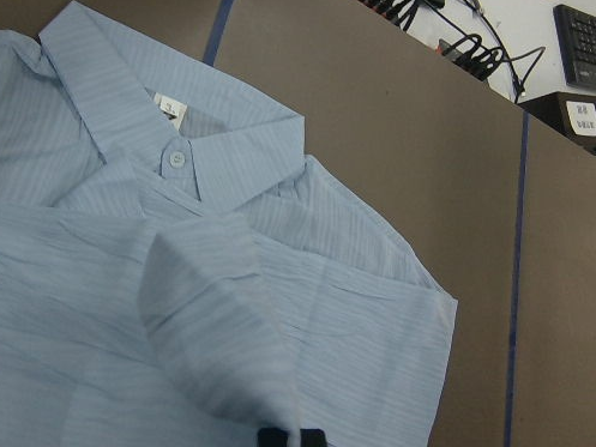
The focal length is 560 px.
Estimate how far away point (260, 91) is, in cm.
45.7
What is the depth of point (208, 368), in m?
0.19
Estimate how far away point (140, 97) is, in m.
0.39
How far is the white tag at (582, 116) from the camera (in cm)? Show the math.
Actual size ≈ 5.2 cm
Opposite edges: (579, 102), (587, 135)
Size in the image = √((587 − 579)² + (135 − 102)²) = 34 px
Distance from the camera = focal length × actual size / size in the image = 560 × 5.2 / 34 = 85.6 cm
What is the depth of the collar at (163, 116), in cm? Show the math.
Actual size ≈ 19.5 cm
Opposite edges: (50, 62), (289, 176)
Size in the image = √((289 − 50)² + (176 − 62)²) = 265 px
Distance from the camera = focal length × actual size / size in the image = 560 × 19.5 / 265 = 41.2 cm
